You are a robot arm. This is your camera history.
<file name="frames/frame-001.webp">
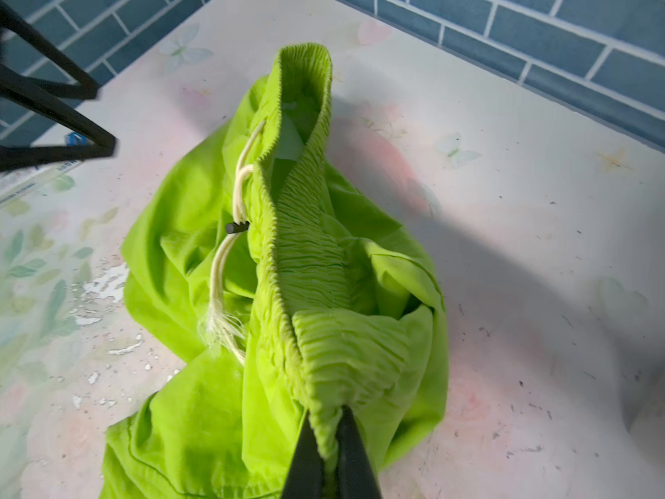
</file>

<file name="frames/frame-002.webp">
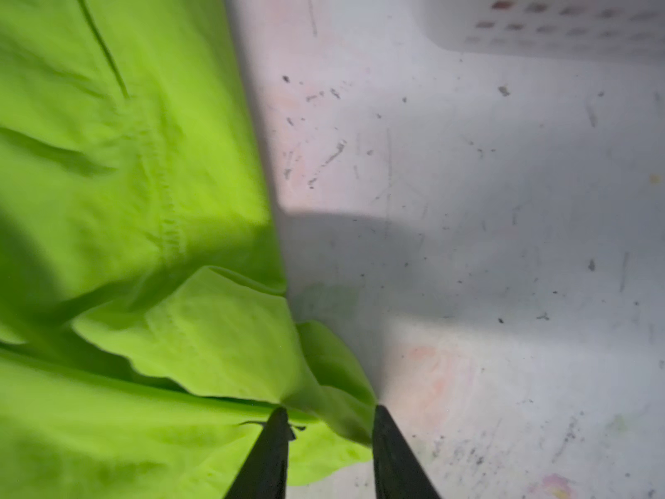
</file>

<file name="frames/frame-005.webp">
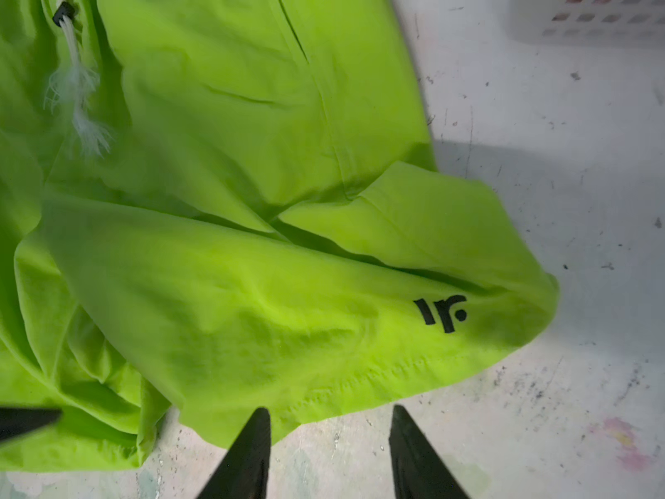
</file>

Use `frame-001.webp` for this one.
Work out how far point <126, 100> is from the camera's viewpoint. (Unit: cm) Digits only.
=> 45.5
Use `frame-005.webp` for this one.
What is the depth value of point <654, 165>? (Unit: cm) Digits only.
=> 16.2
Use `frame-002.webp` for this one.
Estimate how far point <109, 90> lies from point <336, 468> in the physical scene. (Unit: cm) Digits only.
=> 21.3
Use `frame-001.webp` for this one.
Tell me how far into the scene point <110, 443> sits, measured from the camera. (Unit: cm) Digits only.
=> 22.8
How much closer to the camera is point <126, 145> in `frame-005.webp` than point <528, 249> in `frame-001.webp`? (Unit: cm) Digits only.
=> 5.0
